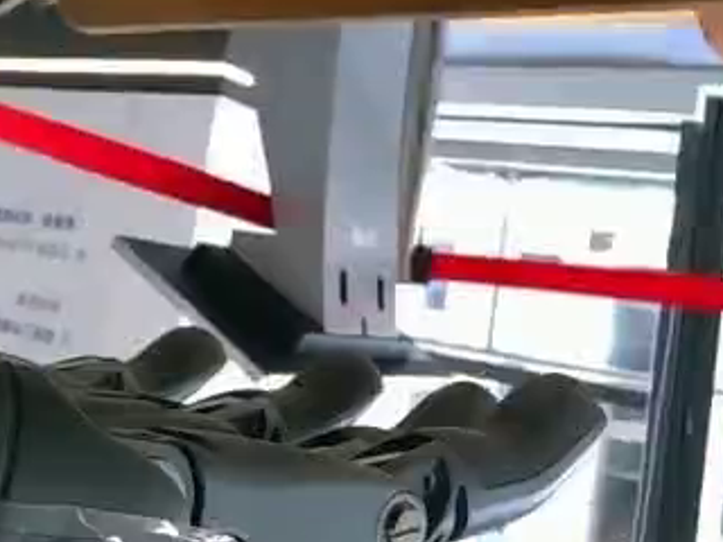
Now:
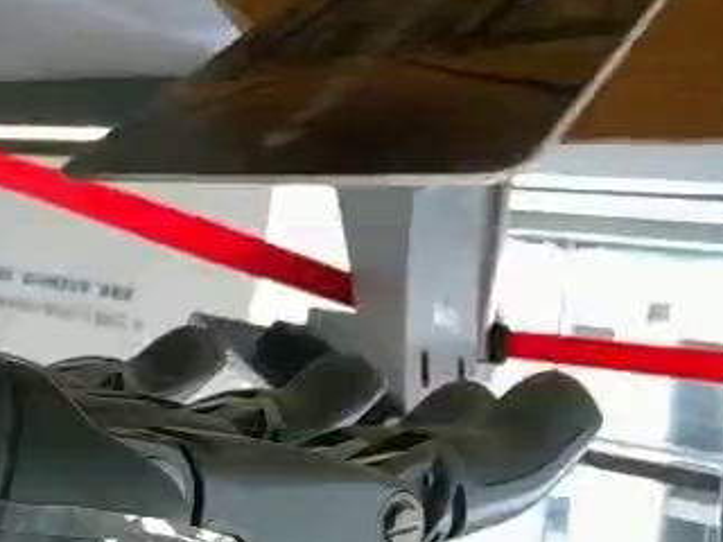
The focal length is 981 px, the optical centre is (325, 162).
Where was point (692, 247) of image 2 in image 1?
[626, 175]
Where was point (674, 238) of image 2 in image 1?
[609, 166]
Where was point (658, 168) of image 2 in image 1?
[593, 97]
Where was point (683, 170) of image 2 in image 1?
[617, 99]
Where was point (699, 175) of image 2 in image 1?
[632, 104]
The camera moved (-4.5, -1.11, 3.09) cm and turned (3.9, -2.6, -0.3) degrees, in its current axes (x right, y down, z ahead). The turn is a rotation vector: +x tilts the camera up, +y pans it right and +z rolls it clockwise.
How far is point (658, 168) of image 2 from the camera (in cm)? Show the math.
Same point in image 1: (593, 97)
Lens distortion: small
Corrected for the turn = (593, 97) rotated by (-3.9, 2.6, 0.3) degrees = (641, 165)
Disparity in x = 641 - 658 = -17 px
Pixels from centre = 641 - 325 = 316 px
Depth = (focal length * move right - pixels from centre * move ahead) / disparity = (981 * (-4.5) - 316 * 3.09) / (-17) = (-4414.5 - 976.44) / (-17) = -5390.94 / (-17) = 317.1 cm
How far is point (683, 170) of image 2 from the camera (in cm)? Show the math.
Same point in image 1: (617, 99)
Lens distortion: small
Corrected for the turn = (617, 99) rotated by (-3.9, 2.6, 0.3) degrees = (666, 167)
Disparity in x = 666 - 683 = -17 px
Pixels from centre = 666 - 325 = 341 px
Depth = (focal length * move right - pixels from centre * move ahead) / disparity = (981 * (-4.5) - 341 * 3.09) / (-17) = (-4414.5 - 1053.69) / (-17) = -5468.19 / (-17) = 321.7 cm
